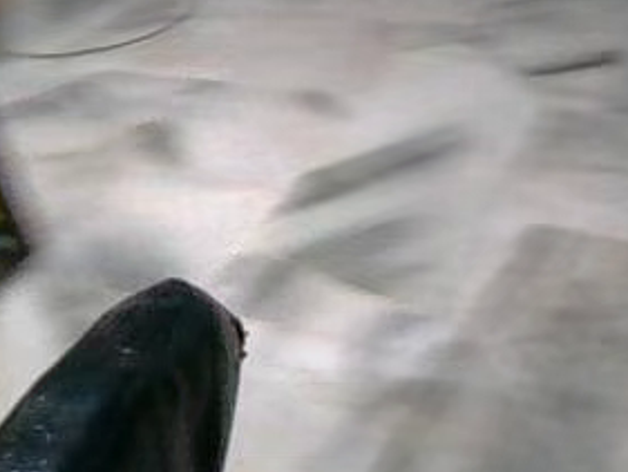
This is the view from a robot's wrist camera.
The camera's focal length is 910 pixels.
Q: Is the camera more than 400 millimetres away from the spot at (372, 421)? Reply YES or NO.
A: YES
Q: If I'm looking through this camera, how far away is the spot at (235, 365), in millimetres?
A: Roughly 107 millimetres from the viewpoint.
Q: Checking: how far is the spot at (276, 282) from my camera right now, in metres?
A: The camera is 1.238 metres from the spot at (276, 282).
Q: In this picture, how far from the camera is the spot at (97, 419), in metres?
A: 0.071 metres.
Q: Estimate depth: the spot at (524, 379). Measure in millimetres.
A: Roughly 1060 millimetres.
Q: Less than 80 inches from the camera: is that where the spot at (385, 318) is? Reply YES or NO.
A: YES
